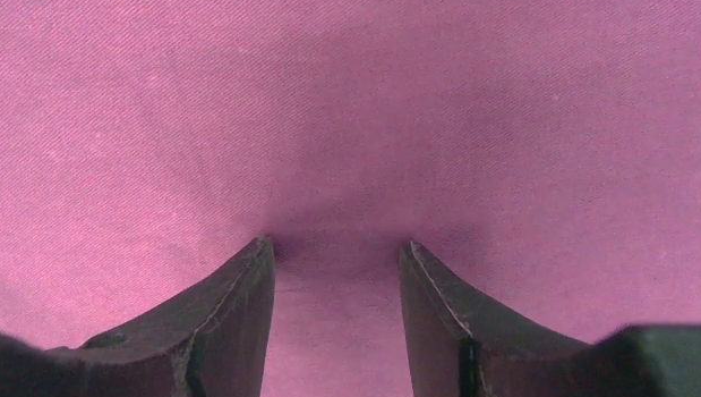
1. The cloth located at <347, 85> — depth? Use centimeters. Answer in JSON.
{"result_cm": 13.0}
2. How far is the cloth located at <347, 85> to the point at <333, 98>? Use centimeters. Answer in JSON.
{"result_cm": 0.5}
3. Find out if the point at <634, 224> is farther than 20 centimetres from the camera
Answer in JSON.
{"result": false}
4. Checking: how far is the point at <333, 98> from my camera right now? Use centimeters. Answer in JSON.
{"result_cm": 13.1}
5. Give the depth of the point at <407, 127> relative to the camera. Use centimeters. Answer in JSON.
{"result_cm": 13.4}
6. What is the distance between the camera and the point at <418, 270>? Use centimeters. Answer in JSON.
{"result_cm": 11.8}
